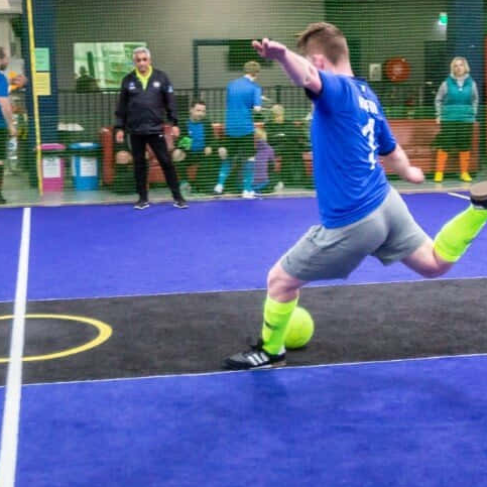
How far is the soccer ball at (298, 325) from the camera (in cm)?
573.0
